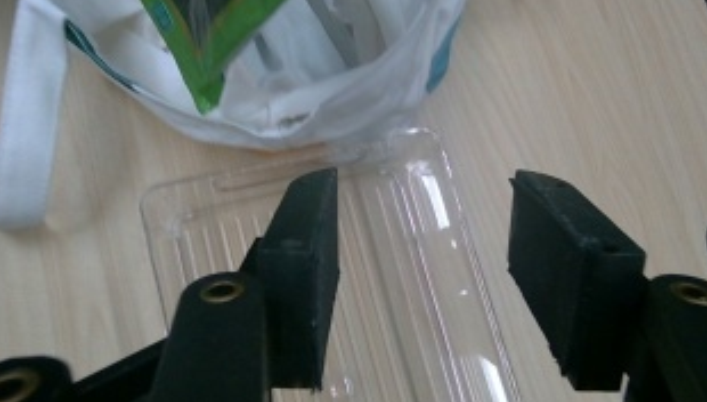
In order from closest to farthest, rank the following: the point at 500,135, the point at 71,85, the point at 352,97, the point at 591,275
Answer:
1. the point at 591,275
2. the point at 352,97
3. the point at 71,85
4. the point at 500,135

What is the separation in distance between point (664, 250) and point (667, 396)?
359 millimetres

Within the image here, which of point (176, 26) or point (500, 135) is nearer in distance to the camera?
point (176, 26)

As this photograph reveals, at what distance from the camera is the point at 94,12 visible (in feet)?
0.938

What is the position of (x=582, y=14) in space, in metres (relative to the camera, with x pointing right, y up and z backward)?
(0.191, 0.155, -0.394)

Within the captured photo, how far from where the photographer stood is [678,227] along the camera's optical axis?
371mm

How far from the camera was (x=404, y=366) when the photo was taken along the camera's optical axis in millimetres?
316

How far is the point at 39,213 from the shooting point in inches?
10.54

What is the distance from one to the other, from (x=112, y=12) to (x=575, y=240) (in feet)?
0.999

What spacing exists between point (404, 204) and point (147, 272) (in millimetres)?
166

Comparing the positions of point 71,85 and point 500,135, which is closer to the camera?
point 71,85

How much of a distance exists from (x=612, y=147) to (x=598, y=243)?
34.9cm

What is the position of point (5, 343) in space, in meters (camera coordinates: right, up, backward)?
(-0.189, -0.077, -0.284)

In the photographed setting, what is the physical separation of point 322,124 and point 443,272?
14.3cm

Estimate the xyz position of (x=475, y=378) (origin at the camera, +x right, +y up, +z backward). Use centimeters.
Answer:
(8.0, -11.4, -32.3)

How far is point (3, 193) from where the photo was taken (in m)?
0.253

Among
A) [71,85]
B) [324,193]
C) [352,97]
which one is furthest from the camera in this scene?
[71,85]

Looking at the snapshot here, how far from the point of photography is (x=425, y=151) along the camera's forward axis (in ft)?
1.139

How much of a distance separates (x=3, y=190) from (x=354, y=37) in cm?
21.8

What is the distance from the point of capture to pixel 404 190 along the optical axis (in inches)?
13.35

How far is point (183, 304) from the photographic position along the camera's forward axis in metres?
0.069

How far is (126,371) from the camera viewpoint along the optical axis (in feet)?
0.226
